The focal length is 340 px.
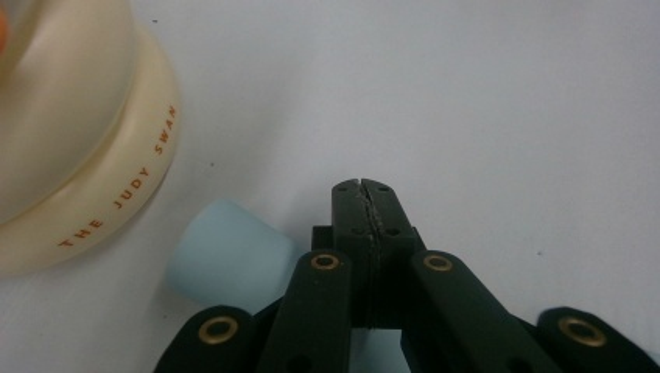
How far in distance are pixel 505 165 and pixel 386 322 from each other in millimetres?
92

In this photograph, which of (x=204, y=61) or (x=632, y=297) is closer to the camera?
(x=632, y=297)

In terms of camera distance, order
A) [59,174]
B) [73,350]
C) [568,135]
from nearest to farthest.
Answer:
[59,174] → [73,350] → [568,135]

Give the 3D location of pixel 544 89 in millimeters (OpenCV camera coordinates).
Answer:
(94, -43, 148)

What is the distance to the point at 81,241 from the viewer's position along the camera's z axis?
4.01 inches

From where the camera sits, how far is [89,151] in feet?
0.285

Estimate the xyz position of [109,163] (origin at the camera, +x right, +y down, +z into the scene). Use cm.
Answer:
(-6.3, -0.6, 9.6)

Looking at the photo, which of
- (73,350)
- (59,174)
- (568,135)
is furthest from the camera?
(568,135)

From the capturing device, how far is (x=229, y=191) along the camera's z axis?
12.7cm

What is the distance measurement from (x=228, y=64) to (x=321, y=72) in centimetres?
4.1

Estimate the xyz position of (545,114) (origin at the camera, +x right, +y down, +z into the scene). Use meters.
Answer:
(0.092, -0.031, 0.143)

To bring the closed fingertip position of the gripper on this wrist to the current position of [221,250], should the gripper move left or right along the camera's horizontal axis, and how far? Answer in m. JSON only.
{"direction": "left", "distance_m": 0.039}

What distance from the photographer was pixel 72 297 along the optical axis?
113 mm

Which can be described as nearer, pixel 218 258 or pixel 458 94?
pixel 218 258

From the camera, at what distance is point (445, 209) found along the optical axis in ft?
0.420

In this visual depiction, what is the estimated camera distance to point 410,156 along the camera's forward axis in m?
0.135

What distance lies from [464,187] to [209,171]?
0.099 metres

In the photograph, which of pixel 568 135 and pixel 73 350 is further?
pixel 568 135

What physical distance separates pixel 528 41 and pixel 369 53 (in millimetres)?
75

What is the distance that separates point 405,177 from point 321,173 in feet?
0.107

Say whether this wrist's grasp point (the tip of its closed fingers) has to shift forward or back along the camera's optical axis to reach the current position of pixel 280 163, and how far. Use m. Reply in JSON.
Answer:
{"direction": "forward", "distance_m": 0.018}

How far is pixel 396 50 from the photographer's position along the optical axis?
0.498 ft

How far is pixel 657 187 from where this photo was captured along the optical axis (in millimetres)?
134

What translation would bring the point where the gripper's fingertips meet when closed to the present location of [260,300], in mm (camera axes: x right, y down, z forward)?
(-28, 23, -22)

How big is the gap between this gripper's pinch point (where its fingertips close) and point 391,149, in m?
0.034

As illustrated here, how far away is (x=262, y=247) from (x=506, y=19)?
0.156m

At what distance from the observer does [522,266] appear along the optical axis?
0.122 m
